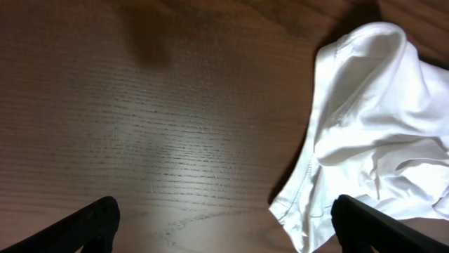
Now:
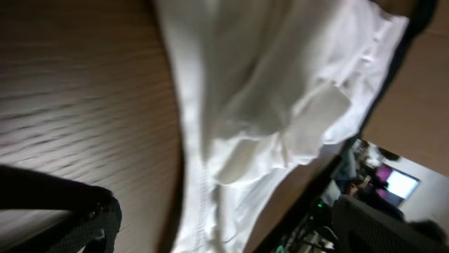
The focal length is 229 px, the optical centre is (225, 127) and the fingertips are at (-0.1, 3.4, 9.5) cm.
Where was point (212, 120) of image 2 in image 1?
[325, 121]
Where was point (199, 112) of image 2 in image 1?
[320, 115]
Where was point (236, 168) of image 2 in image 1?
[333, 160]
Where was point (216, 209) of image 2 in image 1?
[312, 189]
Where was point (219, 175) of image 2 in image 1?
[321, 159]
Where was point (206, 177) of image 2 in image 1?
[313, 158]
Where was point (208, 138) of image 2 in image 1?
[320, 129]
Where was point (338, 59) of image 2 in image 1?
[434, 117]
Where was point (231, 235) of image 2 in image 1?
[317, 214]
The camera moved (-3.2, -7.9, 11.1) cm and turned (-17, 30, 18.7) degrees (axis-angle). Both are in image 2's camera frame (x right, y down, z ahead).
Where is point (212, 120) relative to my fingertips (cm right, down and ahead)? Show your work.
In image 1: (325, 121)
Lens distortion: small
Corrected for the turn = (325, 121) rotated by (17, -30, -18.7) degrees = (184, 41)
Disparity in y = 41 - 120 = -79 px
Pixels from centre = 41 - 127 = -86 px
Depth = (focal length * move down - pixels from centre * move ahead) / disparity = (229 * (-7.9) - (-86) * 11.1) / (-79) = (-1809.1 - (-954.6)) / (-79) = -854.5 / (-79) = 10.8 cm
Right of the camera = (x - centre x) * depth / focal length = (212 - 225) * 10.8 / 229 = -0.6 cm
Down from the camera = (y - centre y) * depth / focal length = (120 - 127) * 10.8 / 229 = -0.3 cm
From the fingertips = (right, down, depth) - fingertips = (-0.6, -0.3, 10.8) - (-0.1, 3.4, 9.5) = (-0.5, -3.7, 1.3) cm
Between the fingers? no
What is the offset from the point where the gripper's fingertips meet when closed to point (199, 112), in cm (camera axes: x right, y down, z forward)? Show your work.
In image 1: (320, 115)
Lens distortion: small
Corrected for the turn = (320, 115) rotated by (17, -30, -18.7) degrees = (178, 35)
Disparity in y = 35 - 112 = -77 px
Pixels from centre = 35 - 127 = -92 px
Depth = (focal length * move down - pixels from centre * move ahead) / disparity = (229 * (-7.9) - (-92) * 11.1) / (-77) = (-1809.1 - (-1021.2)) / (-77) = -787.9 / (-77) = 10.2 cm
Right of the camera = (x - centre x) * depth / focal length = (199 - 225) * 10.2 / 229 = -1.2 cm
Down from the camera = (y - centre y) * depth / focal length = (112 - 127) * 10.2 / 229 = -0.7 cm
From the fingertips = (right, down, depth) - fingertips = (-1.2, -0.7, 10.2) - (-0.1, 3.4, 9.5) = (-1.1, -4.1, 0.7) cm
Between the fingers? no
